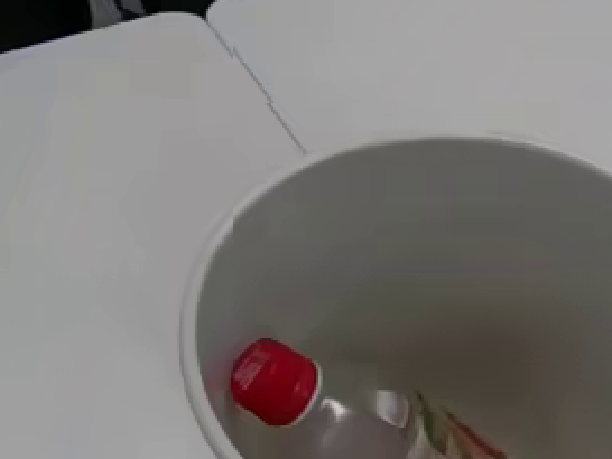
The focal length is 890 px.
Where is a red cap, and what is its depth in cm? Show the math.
Position in the image: (274, 383)
Edge pixels: (236, 361), (308, 402)
Apparent size = sqrt((308 - 236)**2 + (402 - 361)**2) = 83 px
Real size ~ 3.5 cm
Depth = focal length * real size / apparent size = 890 * 3.5 / 83 = 37.5 cm
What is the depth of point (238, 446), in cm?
35.6
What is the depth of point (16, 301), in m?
0.615
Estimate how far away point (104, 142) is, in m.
0.736
